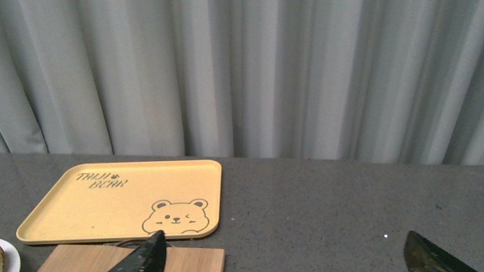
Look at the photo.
the plate at (11, 267) relative to gripper = 31.7 cm to the left, 24.2 cm down, 20.8 cm forward
